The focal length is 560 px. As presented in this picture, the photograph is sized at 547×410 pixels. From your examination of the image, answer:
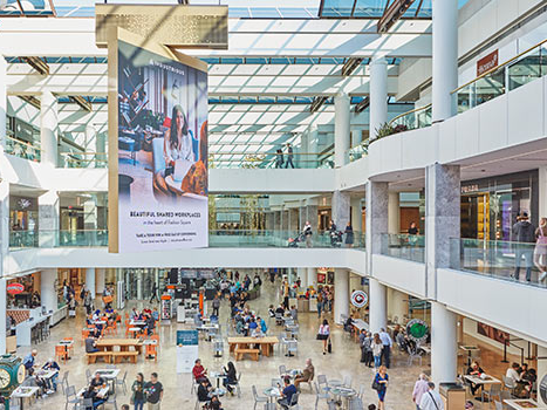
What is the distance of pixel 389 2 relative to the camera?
19.1 m

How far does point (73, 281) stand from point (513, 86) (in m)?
27.2

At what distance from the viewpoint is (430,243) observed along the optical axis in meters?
14.1

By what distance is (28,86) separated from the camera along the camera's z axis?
2332 cm

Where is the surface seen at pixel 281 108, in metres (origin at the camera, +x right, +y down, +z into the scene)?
(0.38, -5.29, 30.75)

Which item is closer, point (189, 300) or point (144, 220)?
point (144, 220)

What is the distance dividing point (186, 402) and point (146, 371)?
3.18 meters

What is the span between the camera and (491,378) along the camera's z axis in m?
14.1

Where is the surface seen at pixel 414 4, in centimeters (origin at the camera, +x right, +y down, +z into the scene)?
(473, -684, 1947)

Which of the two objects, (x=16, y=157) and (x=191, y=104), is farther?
(x=16, y=157)

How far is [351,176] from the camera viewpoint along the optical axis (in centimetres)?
2176

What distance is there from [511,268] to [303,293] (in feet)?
63.6

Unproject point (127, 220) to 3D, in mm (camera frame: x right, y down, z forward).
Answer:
(-1723, 186, 6423)

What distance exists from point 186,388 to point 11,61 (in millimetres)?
16018

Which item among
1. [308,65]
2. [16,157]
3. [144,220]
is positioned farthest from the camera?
[308,65]

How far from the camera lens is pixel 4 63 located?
19104mm

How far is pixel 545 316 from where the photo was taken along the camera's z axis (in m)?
9.19

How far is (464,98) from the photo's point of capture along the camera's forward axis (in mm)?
12773

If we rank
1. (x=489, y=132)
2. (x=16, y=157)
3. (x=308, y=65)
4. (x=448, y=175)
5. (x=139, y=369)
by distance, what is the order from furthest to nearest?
1. (x=308, y=65)
2. (x=16, y=157)
3. (x=139, y=369)
4. (x=448, y=175)
5. (x=489, y=132)

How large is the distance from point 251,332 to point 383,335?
467 centimetres

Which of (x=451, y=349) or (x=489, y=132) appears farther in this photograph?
(x=451, y=349)

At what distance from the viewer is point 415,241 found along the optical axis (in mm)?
15547

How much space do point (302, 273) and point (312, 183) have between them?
12603mm
